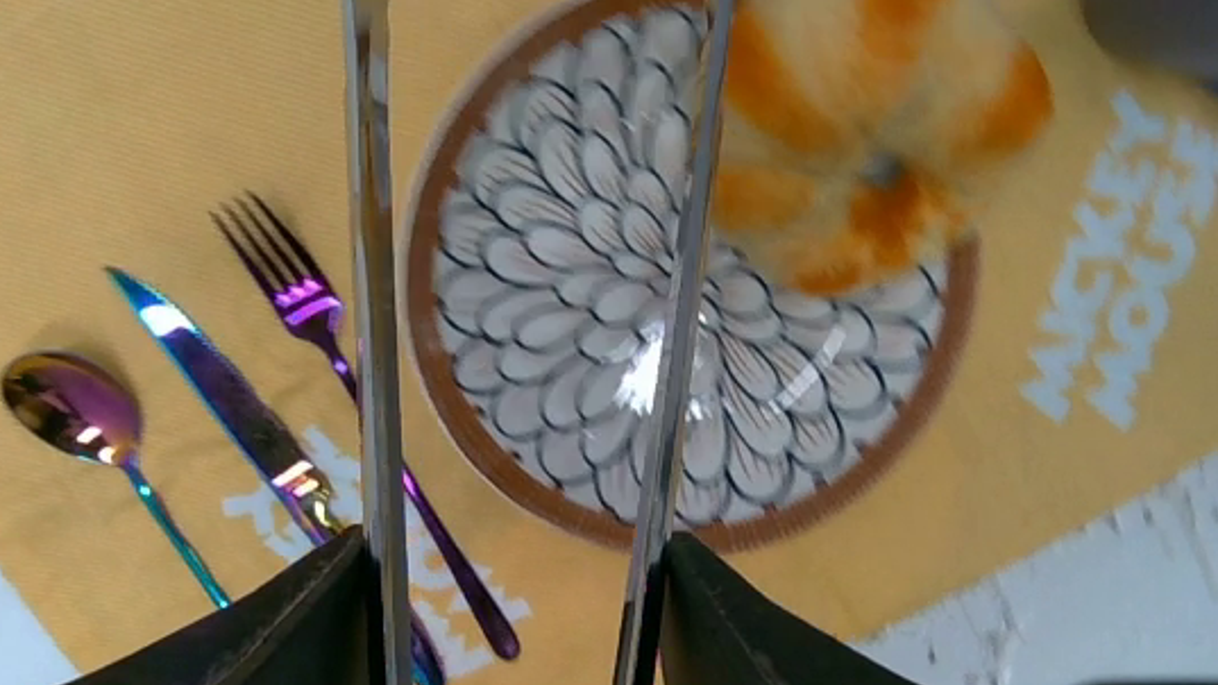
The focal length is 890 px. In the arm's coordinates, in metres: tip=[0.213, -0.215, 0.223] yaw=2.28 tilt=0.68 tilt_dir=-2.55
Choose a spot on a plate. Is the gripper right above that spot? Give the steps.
Plate: pixel (565, 271)
Spot straight below the gripper: (496, 381)
Offset right in the picture ≈ 0.026 m
Offset up in the picture ≈ 0.041 m
Picture right, in the arm's axes = (cos(yaw), sin(yaw)) = (cos(2.28), sin(2.28)) = (-0.651, 0.759)
Picture up, in the arm's axes = (-sin(yaw), cos(yaw)) = (-0.759, -0.651)
Move = offset right · picture right + offset up · picture up = 0.026 · (-0.651, 0.759) + 0.041 · (-0.759, -0.651) = (-0.048, -0.007) m
Target = tip + move = (0.213, -0.215) + (-0.048, -0.007) = (0.165, -0.222) m
Length of the move = √((-0.048)² + (-0.007)²) = 0.049 m
Lined up (within 0.02 m)? 0.049 ≥ 0.02, so no
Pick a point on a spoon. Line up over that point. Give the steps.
Spoon: pixel (66, 407)
Spot straight below the gripper: (496, 381)
Offset right in the picture ≈ -0.158 m
Offset up in the picture ≈ -0.007 m
Picture right, in the arm's axes = (cos(yaw), sin(yaw)) = (cos(2.28), sin(2.28)) = (-0.651, 0.759)
Picture up, in the arm's axes = (-sin(yaw), cos(yaw)) = (-0.759, -0.651)
Move = offset right · picture right + offset up · picture up = -0.158 · (-0.651, 0.759) + (-0.007) · (-0.759, -0.651) = (0.108, -0.115) m
Target = tip + move = (0.213, -0.215) + (0.108, -0.115) = (0.321, -0.330) m
Length of the move = √(0.108² + (-0.115)²) = 0.158 m
Lined up before moving (within 0.02 m)? 0.158 ≥ 0.02, so no
